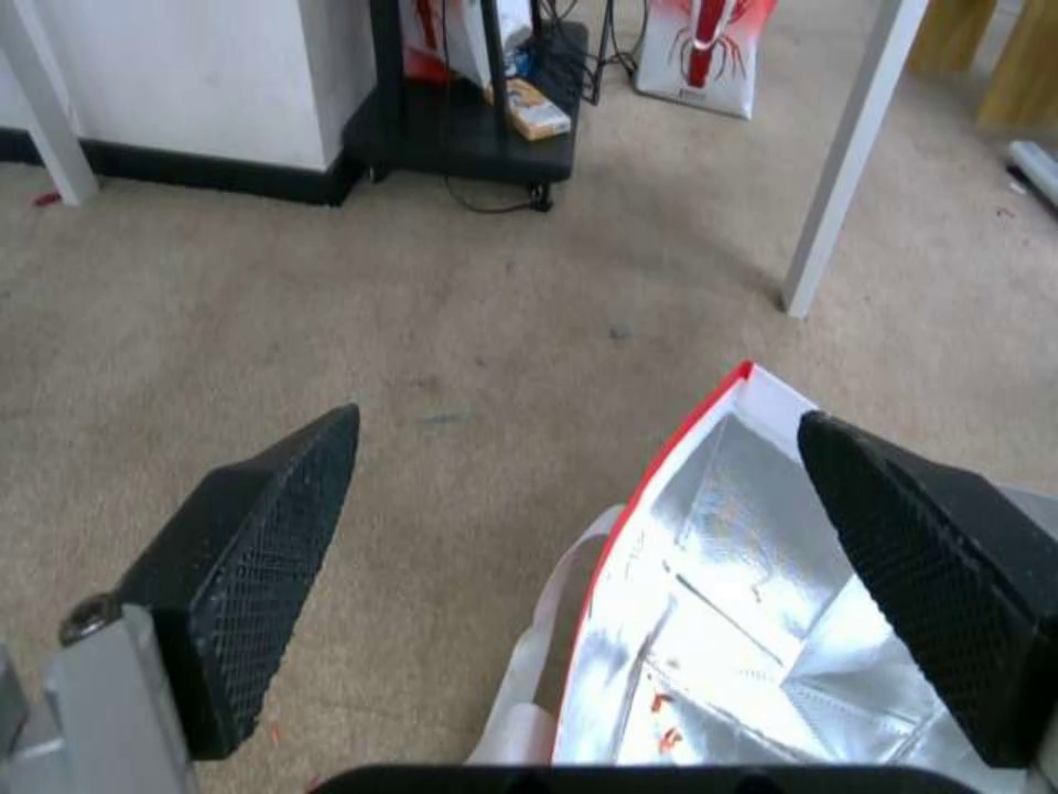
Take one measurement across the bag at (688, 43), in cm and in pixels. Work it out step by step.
Physical size ≈ 25.9 cm
Opposite edges: (645, 34), (755, 58)
Size in pixels = √((755 − 645)² + (58 − 34)²) = 113 px
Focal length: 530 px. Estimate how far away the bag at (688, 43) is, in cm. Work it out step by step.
Distance = focal length × physical size / size in pixels = 530 × 25.9 / 113 = 121.5 cm
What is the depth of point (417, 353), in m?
0.73
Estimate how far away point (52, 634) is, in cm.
47.3
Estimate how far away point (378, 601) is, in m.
0.51
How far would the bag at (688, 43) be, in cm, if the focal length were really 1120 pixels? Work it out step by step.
Distance = focal length × physical size / size in pixels = 1120 × 25.9 / 113 = 256.7 cm
